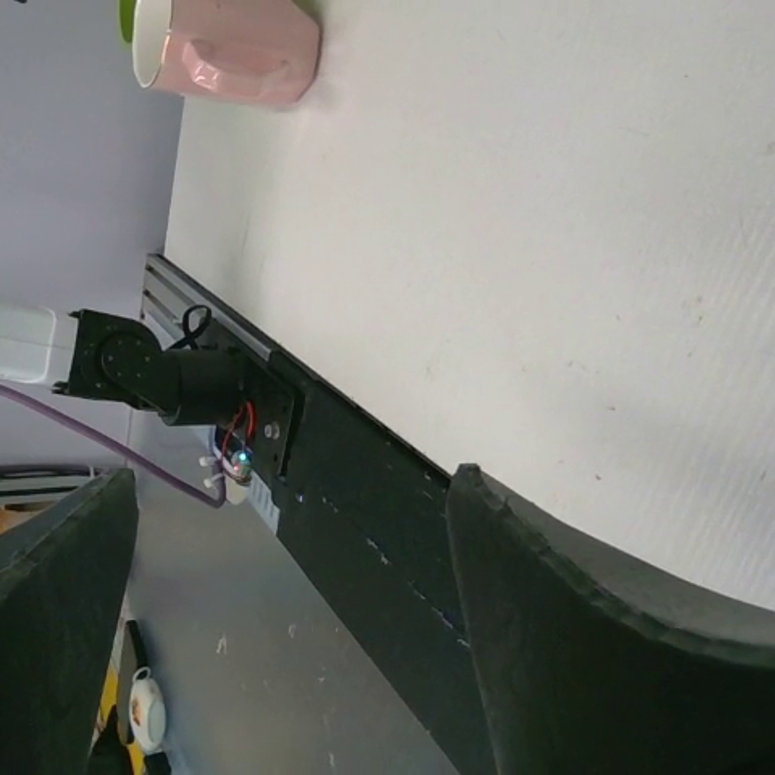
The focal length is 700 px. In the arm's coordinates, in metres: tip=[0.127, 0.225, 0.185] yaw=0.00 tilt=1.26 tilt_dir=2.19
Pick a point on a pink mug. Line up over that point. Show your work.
Pink mug: pixel (230, 49)
Going straight down, the gripper lands at: (753, 446)
Offset right in the picture ≈ -0.269 m
Offset up in the picture ≈ 0.235 m
Picture right, in the arm's axes = (cos(yaw), sin(yaw)) = (cos(0.00), sin(0.00)) = (1.000, 0.000)
Picture up, in the arm's axes = (-sin(yaw), cos(yaw)) = (0.000, 1.000)
Move = offset right × picture right + offset up × picture up = -0.269 × (1.000, 0.000) + 0.235 × (0.000, 1.000) = (-0.269, 0.235) m
Goal = tip + move = (0.127, 0.225) + (-0.269, 0.235) = (-0.142, 0.460) m
Length of the move = √((-0.269)² + 0.235²) = 0.357 m
Lined up already (within 0.02 m)? 0.357 ≥ 0.02, so no
